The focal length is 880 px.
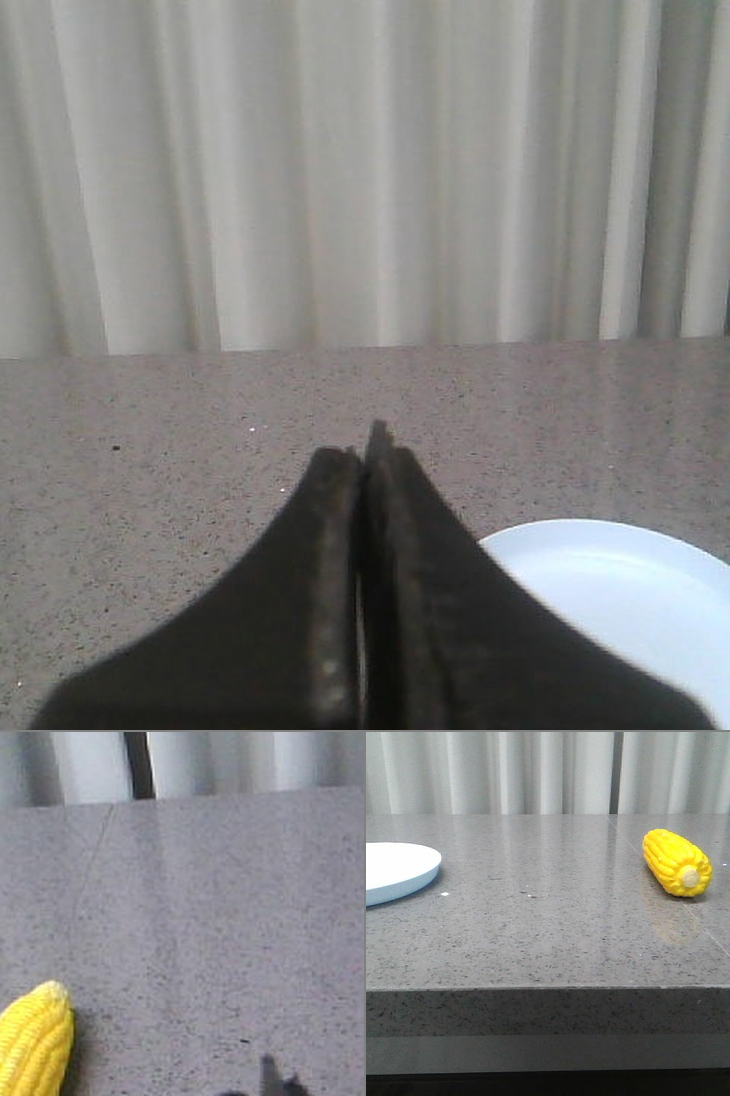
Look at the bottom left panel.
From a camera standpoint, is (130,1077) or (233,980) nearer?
(130,1077)

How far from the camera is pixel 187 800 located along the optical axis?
79.4cm

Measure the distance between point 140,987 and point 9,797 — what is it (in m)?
0.357

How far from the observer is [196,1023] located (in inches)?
19.97

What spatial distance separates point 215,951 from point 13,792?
13.72 inches

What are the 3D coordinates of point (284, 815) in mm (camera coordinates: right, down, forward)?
(87, -84, 745)

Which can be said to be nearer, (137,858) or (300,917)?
(300,917)

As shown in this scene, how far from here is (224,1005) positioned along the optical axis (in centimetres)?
51.9

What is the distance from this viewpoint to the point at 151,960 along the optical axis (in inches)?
22.42

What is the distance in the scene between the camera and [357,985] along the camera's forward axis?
520 millimetres

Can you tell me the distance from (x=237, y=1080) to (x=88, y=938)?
184 millimetres

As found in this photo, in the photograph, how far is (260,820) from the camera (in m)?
0.743

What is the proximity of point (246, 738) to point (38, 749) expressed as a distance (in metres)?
0.192

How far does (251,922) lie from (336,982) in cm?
9.2

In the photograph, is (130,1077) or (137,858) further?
(137,858)

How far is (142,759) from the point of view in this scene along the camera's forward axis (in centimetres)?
81.1

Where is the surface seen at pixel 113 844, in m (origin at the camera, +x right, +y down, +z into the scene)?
(-0.056, -0.057, 0.730)

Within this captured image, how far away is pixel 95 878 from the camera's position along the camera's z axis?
0.682 m

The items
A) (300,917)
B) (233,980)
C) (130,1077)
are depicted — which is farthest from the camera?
(300,917)

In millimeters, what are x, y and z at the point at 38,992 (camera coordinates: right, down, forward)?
(-78, 43, 487)

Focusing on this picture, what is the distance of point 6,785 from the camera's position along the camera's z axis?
32.70 inches

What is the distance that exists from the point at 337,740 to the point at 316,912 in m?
0.257

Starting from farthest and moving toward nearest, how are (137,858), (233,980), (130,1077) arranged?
1. (137,858)
2. (233,980)
3. (130,1077)
